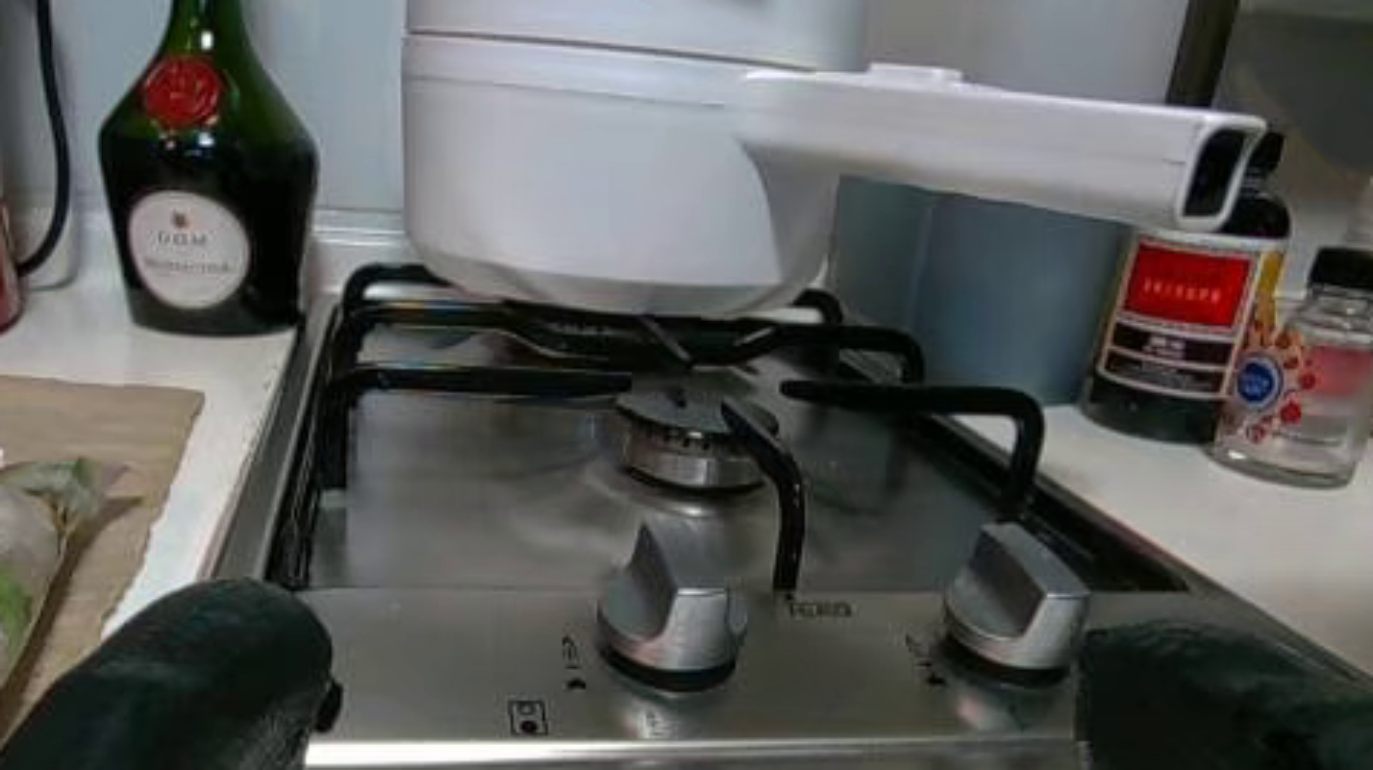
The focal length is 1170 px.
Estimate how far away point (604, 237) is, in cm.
43.8
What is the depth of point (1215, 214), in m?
0.33
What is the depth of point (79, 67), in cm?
58.8
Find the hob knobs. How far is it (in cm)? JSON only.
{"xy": [673, 618], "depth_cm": 23.0}
